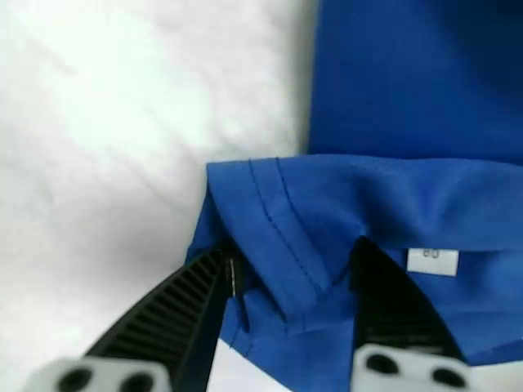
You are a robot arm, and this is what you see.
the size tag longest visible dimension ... 1.8 cm
